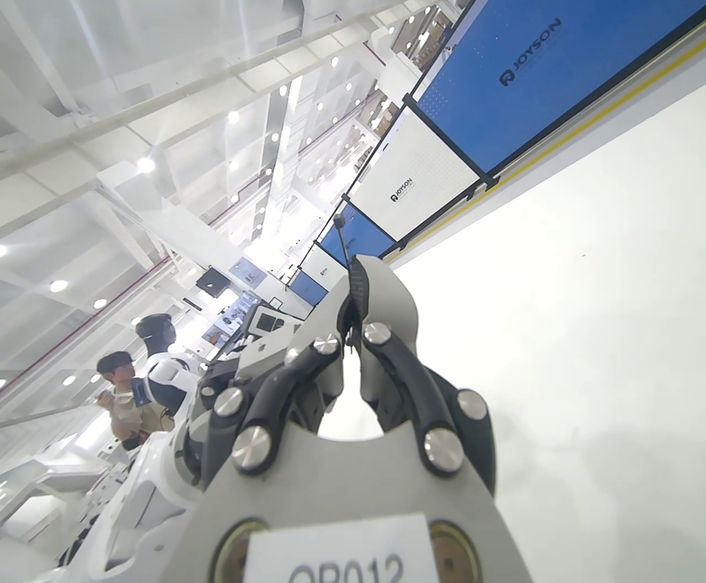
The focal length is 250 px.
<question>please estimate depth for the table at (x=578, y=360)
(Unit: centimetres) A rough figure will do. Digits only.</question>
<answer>20</answer>
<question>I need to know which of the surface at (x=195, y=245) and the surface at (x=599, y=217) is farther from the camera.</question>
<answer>surface at (x=195, y=245)</answer>
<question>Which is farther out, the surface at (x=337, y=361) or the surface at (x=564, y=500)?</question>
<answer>surface at (x=564, y=500)</answer>
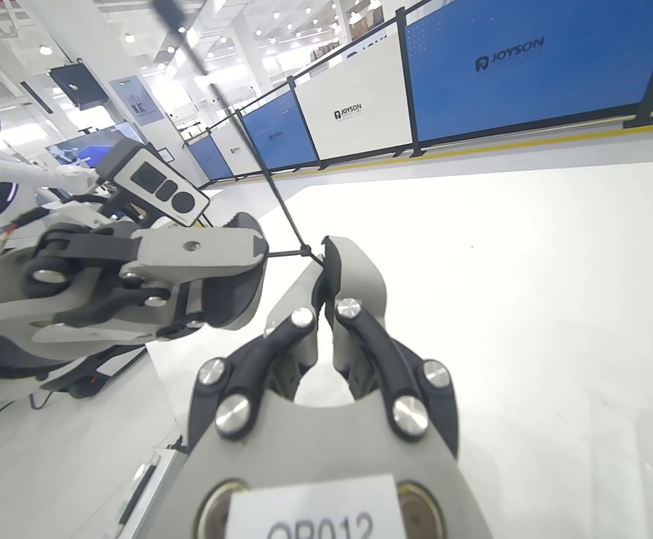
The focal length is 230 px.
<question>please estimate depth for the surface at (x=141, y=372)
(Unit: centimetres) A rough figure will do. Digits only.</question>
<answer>128</answer>
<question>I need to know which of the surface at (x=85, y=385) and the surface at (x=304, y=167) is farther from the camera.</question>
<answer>surface at (x=304, y=167)</answer>
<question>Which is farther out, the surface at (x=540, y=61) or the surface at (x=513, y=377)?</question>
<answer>surface at (x=540, y=61)</answer>
